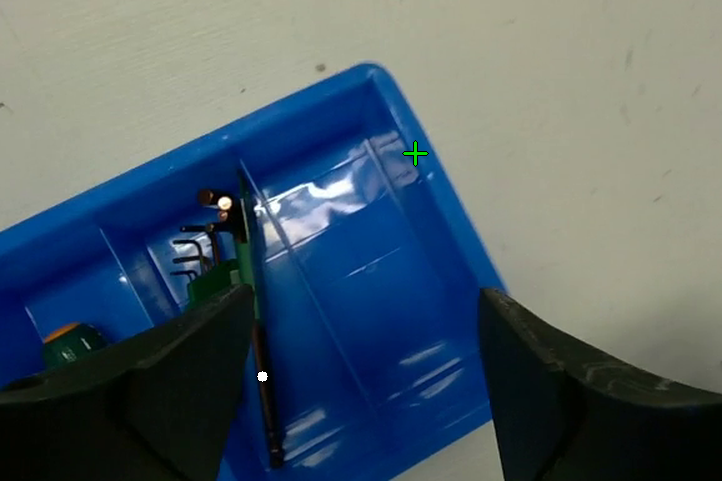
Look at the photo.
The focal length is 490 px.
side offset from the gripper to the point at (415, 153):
Right 0.9 in
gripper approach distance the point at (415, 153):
4.8 in
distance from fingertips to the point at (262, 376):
7.4 in
